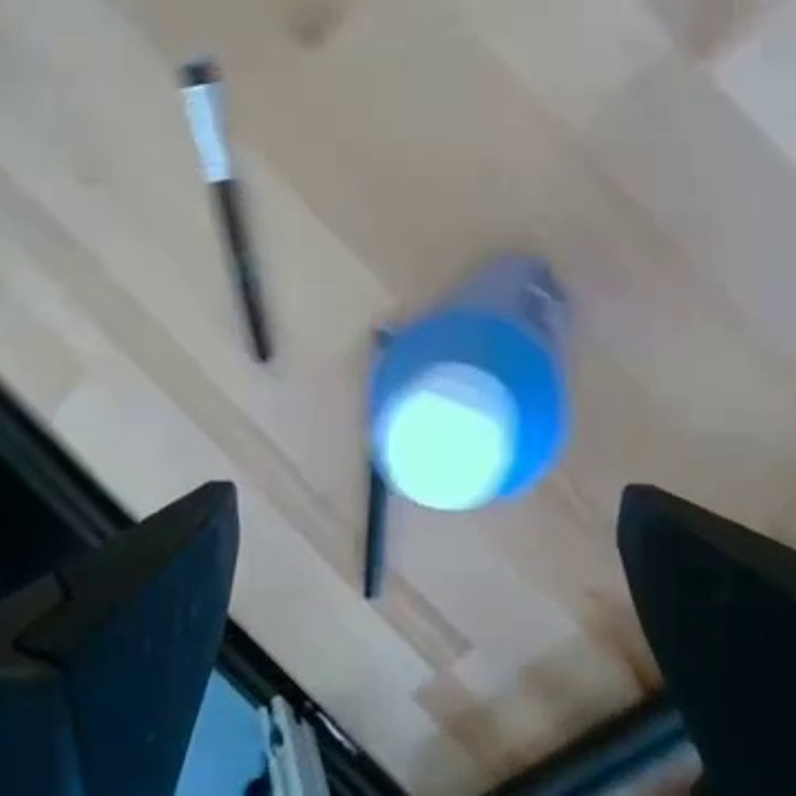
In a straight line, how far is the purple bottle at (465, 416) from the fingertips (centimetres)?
About 4.1cm.
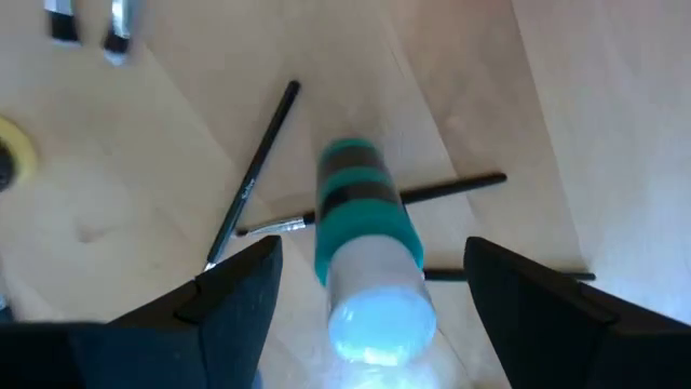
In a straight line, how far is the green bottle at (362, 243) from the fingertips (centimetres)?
About 1.5cm.
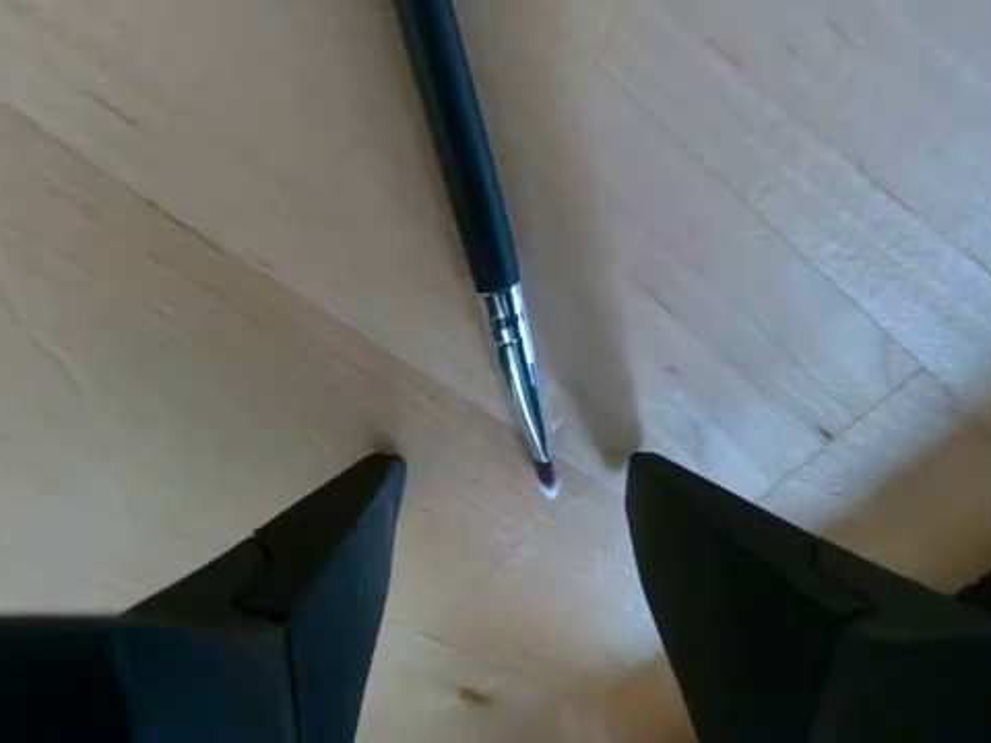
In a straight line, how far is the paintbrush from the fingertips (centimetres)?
About 4.5cm.
